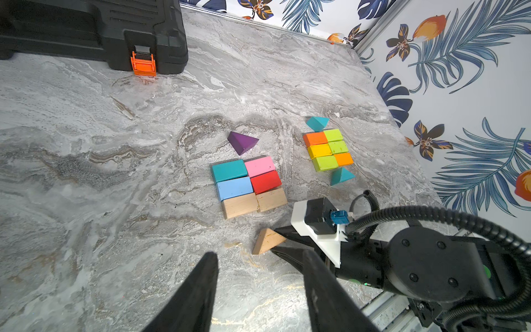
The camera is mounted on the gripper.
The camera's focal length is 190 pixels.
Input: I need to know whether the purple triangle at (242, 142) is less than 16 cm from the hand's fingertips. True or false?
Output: False
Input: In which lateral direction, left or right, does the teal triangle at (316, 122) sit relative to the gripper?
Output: Right
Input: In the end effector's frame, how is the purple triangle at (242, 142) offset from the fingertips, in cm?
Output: Left by 3.7 cm / down by 5.2 cm / forward by 27.5 cm
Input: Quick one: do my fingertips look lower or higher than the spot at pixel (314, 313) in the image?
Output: Higher
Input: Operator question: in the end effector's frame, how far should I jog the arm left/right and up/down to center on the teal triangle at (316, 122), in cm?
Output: Right by 13.9 cm / down by 5.1 cm
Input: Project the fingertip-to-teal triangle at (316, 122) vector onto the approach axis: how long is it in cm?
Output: 39.4 cm
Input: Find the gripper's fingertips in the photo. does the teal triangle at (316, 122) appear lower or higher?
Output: Higher
